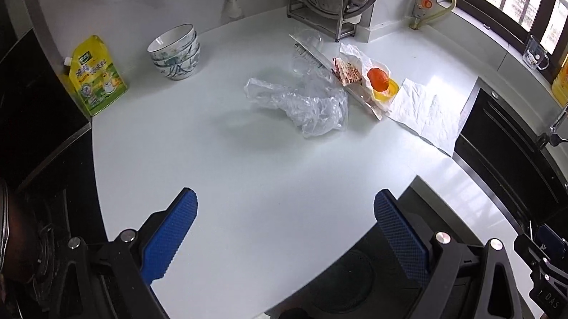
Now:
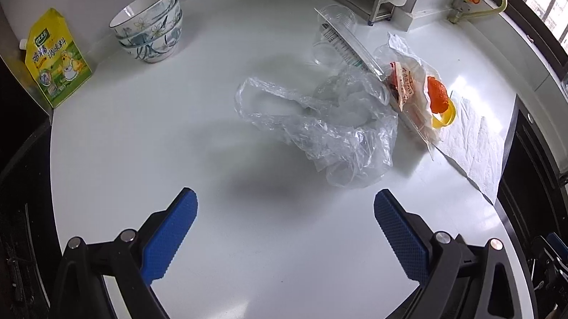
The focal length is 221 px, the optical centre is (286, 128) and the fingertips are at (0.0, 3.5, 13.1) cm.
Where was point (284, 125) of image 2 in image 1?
[272, 97]
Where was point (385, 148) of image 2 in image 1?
[334, 107]
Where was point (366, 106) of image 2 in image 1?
[321, 85]
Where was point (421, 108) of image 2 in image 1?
[366, 88]
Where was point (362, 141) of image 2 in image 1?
[318, 102]
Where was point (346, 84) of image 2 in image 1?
[308, 75]
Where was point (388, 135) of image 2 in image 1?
[338, 102]
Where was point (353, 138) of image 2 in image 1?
[312, 101]
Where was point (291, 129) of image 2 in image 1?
[276, 99]
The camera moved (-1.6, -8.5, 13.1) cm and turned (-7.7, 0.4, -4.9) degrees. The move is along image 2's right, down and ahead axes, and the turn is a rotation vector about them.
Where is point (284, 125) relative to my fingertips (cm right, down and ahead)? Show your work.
Same point in image 1: (272, 97)
Lens distortion: small
Corrected for the turn = (272, 97) rotated by (7.7, -0.4, 4.9) degrees = (274, 65)
Parallax in y = 65 - 125 = -60 px
Pixels from centre = 65 - 128 = -63 px
Depth = (focal length * move down - pixels from centre * move ahead) / parallax = (221 * (-8.5) - (-63) * 13.1) / (-60) = (-1878.5 - (-825.3)) / (-60) = -1053.2 / (-60) = 17.6 cm
Right of the camera = (x - centre x) * depth / focal length = (284 - 286) * 17.6 / 221 = -0.2 cm
Down from the camera = (y - centre y) * depth / focal length = (125 - 128) * 17.6 / 221 = -0.2 cm
Offset = (right, down, depth) - fingertips = (-0.2, -0.2, 17.6) - (0.0, 3.5, 13.1) = (-0.2, -3.7, 4.5) cm
Would closing now pinch that exact spot? no
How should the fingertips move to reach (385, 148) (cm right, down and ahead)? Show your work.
Same point in image 1: (334, 107)
Lens distortion: small
Corrected for the turn = (334, 107) rotated by (7.7, -0.4, 4.9) degrees = (336, 81)
Parallax in y = 81 - 148 = -67 px
Pixels from centre = 81 - 128 = -47 px
Depth = (focal length * move down - pixels from centre * move ahead) / parallax = (221 * (-8.5) - (-47) * 13.1) / (-67) = (-1878.5 - (-615.7)) / (-67) = -1262.8 / (-67) = 18.8 cm
Right of the camera ~ 9.2 cm
Down from the camera ~ 1.9 cm
Offset = (right, down, depth) - fingertips = (9.2, 1.9, 18.8) - (0.0, 3.5, 13.1) = (9.2, -1.6, 5.7) cm
Would closing now pinch that exact spot? no
